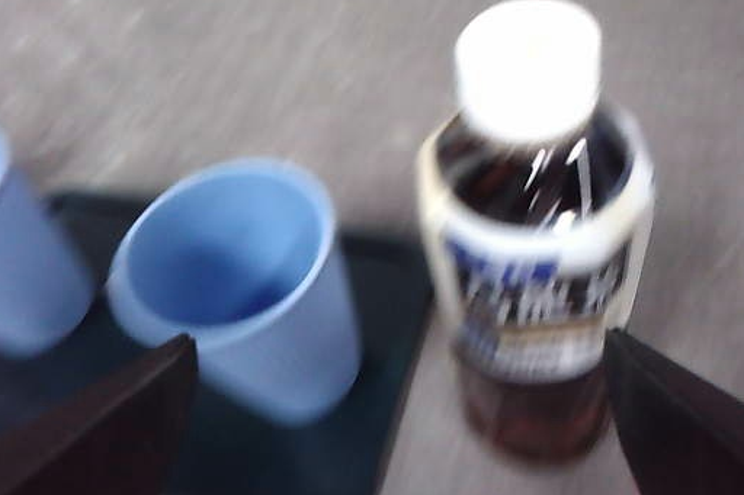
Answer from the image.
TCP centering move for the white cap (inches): 1.0 right / 2.0 up
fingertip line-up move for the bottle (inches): 1.2 right / 0.8 up
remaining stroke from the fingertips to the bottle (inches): 1.4
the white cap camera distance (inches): 5.4
